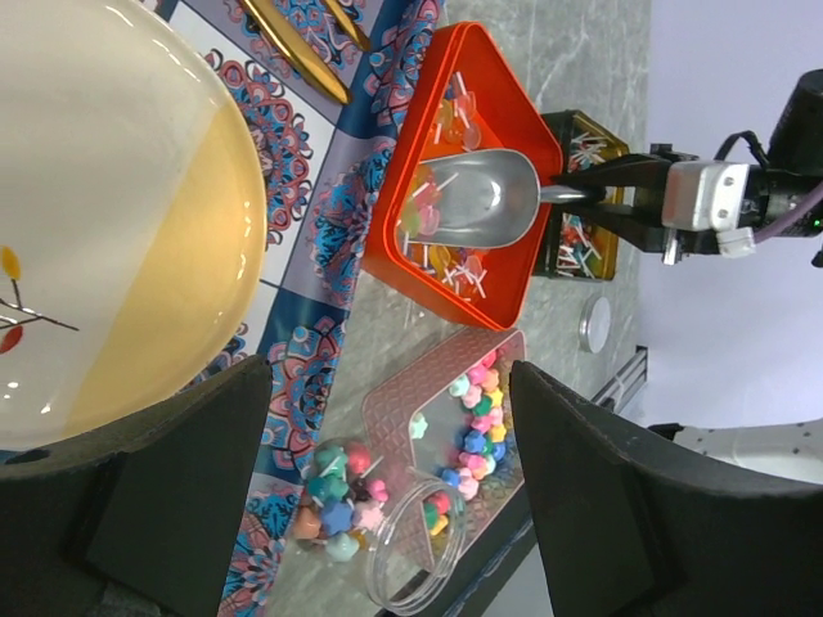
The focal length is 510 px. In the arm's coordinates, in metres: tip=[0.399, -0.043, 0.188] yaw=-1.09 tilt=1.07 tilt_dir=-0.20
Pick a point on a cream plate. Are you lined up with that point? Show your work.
Cream plate: pixel (133, 198)
Spot straight below the gripper: (157, 316)
Offset right in the image ≈ -0.010 m
Offset up in the image ≈ 0.059 m
Image right, in the arm's axes = (cos(yaw), sin(yaw)) = (cos(-1.09), sin(-1.09)) = (0.462, -0.887)
Image up, in the arm's axes = (-sin(yaw), cos(yaw)) = (0.887, 0.462)
Move = offset right · image right + offset up · image up = -0.010 · (0.462, -0.887) + 0.059 · (0.887, 0.462) = (0.048, 0.036) m
New position = tip + move = (0.399, -0.043) + (0.048, 0.036) = (0.447, -0.007) m
Distance to move = √(0.048² + 0.036²) = 0.060 m
Lined up (within 0.02 m)? 0.060 ≥ 0.02, so no
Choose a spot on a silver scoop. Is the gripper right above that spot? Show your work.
Silver scoop: pixel (490, 202)
Spot straight below the gripper: (157, 316)
Offset right in the image ≈ 0.271 m
Offset up in the image ≈ 0.074 m
Image right, in the arm's axes = (cos(yaw), sin(yaw)) = (cos(-1.09), sin(-1.09)) = (0.462, -0.887)
Image up, in the arm's axes = (-sin(yaw), cos(yaw)) = (0.887, 0.462)
Move = offset right · image right + offset up · image up = 0.271 · (0.462, -0.887) + 0.074 · (0.887, 0.462) = (0.191, -0.206) m
New position = tip + move = (0.399, -0.043) + (0.191, -0.206) = (0.590, -0.249) m
Distance to move = √(0.191² + (-0.206)²) = 0.281 m
Lined up (within 0.02 m)? 0.281 ≥ 0.02, so no
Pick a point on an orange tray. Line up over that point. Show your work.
Orange tray: pixel (464, 48)
Spot straight below the gripper: (157, 316)
Offset right in the image ≈ 0.222 m
Offset up in the image ≈ 0.186 m
Image right, in the arm's axes = (cos(yaw), sin(yaw)) = (cos(-1.09), sin(-1.09)) = (0.462, -0.887)
Image up, in the arm's axes = (-sin(yaw), cos(yaw)) = (0.887, 0.462)
Move = offset right · image right + offset up · image up = 0.222 · (0.462, -0.887) + 0.186 · (0.887, 0.462) = (0.268, -0.111) m
New position = tip + move = (0.399, -0.043) + (0.268, -0.111) = (0.667, -0.154) m
Distance to move = √(0.268² + (-0.111)²) = 0.290 m
Lined up before the move (within 0.02 m)? 0.290 ≥ 0.02, so no
